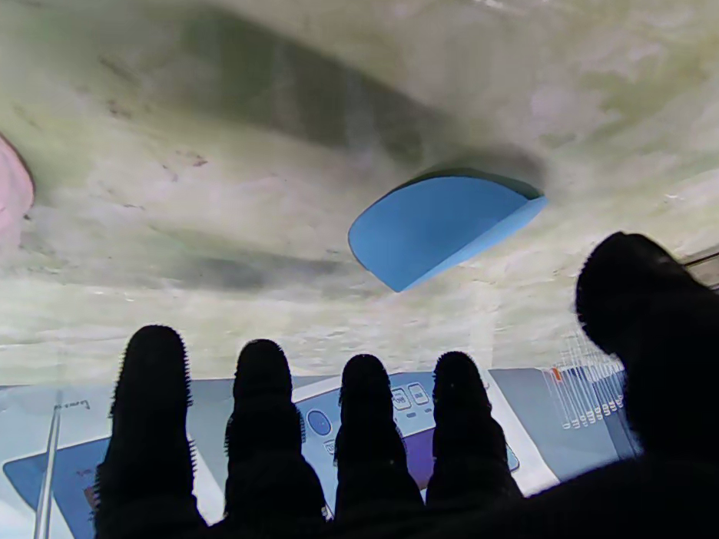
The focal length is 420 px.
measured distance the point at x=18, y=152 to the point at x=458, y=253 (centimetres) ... 15.1
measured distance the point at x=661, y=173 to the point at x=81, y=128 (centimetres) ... 19.0
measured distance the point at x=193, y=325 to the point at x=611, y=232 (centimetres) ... 22.6
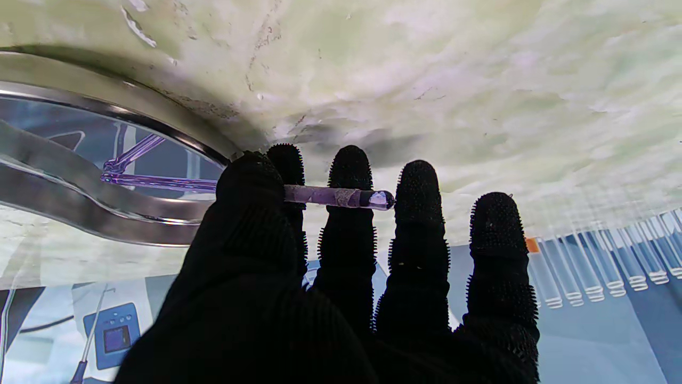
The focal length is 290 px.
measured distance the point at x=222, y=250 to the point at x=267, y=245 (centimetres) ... 1.1
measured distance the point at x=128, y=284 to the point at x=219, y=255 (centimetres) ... 65.1
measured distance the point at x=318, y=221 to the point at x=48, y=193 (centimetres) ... 19.8
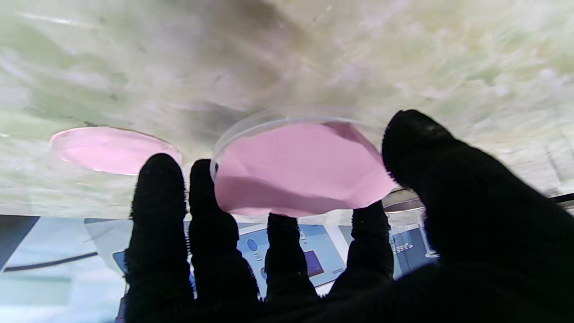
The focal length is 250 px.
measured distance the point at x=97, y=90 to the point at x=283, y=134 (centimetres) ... 11.0
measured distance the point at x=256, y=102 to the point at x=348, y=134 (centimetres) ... 7.9
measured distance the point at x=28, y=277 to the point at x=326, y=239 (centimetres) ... 64.5
